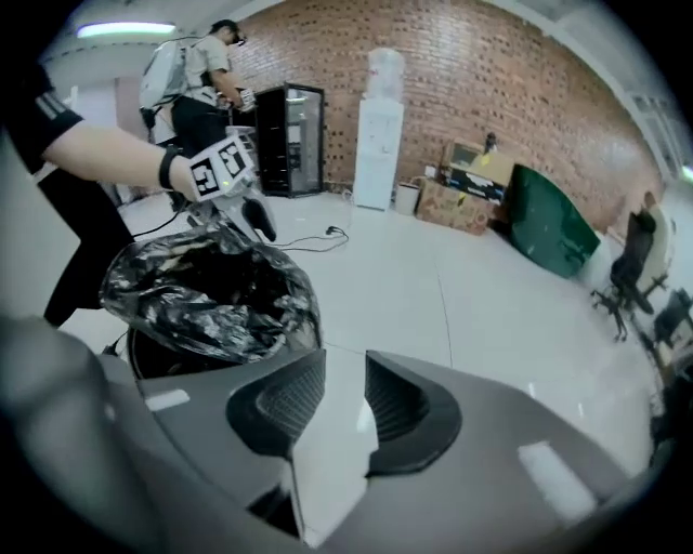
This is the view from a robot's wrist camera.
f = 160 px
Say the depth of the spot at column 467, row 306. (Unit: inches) 22.7 in
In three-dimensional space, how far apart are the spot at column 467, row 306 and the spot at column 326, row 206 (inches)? 49.8 in
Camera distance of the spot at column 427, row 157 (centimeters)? 131.3 cm
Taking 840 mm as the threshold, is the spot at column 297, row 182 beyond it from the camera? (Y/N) Y
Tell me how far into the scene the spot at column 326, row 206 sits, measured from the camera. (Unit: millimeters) 1373 mm
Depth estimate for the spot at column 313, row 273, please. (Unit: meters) 0.674 m
